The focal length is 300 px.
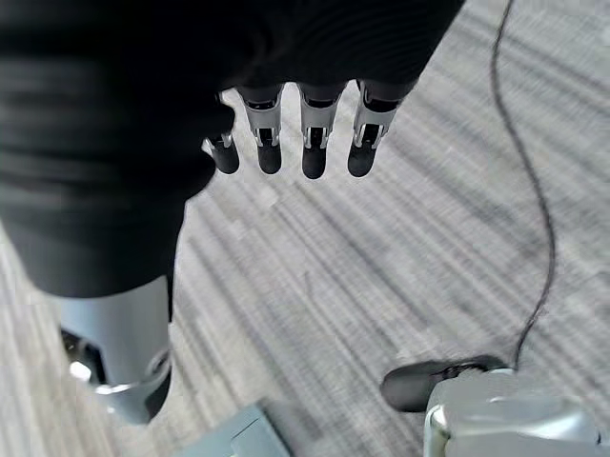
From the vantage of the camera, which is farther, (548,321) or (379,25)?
(548,321)

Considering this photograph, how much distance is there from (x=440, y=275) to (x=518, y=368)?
169 mm

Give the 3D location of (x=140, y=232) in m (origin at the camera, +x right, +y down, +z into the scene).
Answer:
(-0.023, -0.002, 0.047)

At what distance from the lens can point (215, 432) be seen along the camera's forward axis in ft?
1.791

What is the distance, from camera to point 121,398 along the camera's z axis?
6.4 centimetres

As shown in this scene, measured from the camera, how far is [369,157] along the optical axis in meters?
0.166

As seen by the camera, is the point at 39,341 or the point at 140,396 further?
the point at 39,341

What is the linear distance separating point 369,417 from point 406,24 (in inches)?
22.60

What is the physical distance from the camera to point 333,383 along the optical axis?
0.543 m

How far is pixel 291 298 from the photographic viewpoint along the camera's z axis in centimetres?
60.1

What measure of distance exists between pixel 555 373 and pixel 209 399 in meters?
0.603

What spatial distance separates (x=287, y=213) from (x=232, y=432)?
425 mm

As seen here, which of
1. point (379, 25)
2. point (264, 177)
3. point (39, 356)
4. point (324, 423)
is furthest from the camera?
point (39, 356)

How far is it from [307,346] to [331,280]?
133 millimetres

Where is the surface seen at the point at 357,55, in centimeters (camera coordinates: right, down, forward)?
(1.5, -4.3, 6.9)

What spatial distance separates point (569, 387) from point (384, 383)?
252 mm

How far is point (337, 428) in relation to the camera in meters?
0.529

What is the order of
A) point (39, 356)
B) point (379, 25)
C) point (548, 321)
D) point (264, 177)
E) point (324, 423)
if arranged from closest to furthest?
point (379, 25), point (548, 321), point (324, 423), point (264, 177), point (39, 356)

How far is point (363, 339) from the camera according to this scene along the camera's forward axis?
0.533 meters

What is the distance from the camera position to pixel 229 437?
53.2 centimetres

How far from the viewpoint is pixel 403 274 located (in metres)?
0.526

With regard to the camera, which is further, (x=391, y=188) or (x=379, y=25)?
(x=391, y=188)

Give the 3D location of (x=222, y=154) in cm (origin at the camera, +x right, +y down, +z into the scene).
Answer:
(-3.7, -4.8, 16.3)
